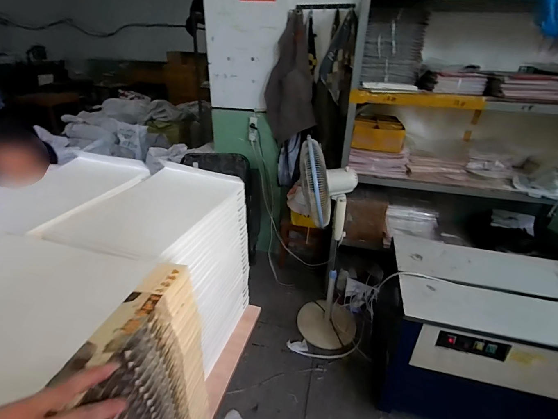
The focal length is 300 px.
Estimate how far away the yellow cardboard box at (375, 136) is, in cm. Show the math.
Edges: (352, 134), (405, 134)
Physical size ≈ 30.7 cm
Size in pixels = 405 - 352 = 53 px
Distance = focal length · physical size / size in pixels = 300 · 30.7 / 53 = 173.8 cm
